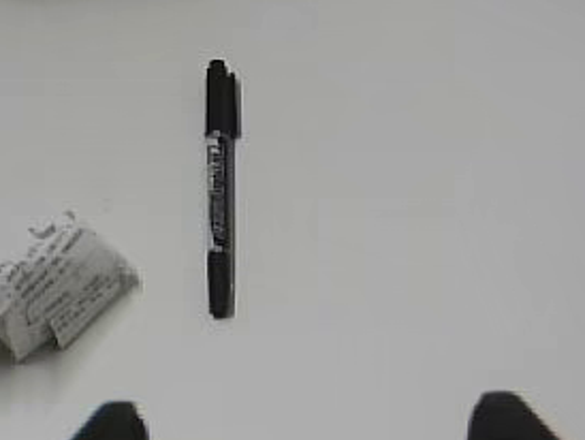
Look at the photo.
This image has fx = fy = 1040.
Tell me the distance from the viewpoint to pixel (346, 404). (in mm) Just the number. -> 378
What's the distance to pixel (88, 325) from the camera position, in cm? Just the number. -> 40.3
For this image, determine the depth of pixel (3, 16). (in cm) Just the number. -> 52.3
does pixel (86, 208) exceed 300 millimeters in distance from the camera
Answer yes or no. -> yes
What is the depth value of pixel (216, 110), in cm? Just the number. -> 46.5
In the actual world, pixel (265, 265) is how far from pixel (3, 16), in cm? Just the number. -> 20.4
